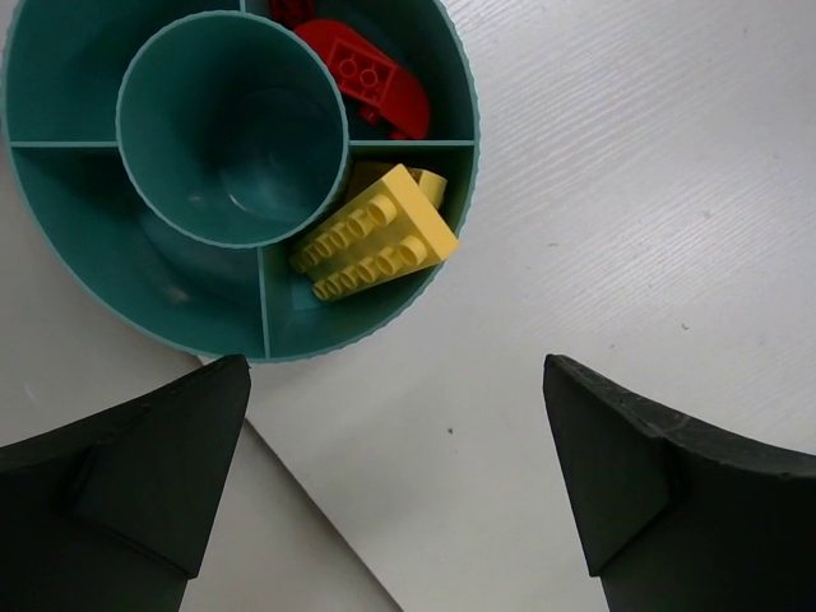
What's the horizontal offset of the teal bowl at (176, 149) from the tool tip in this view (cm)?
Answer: 8.0 centimeters left or so.
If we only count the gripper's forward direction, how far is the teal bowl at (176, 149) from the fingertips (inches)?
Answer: That'd be 3.1 inches.
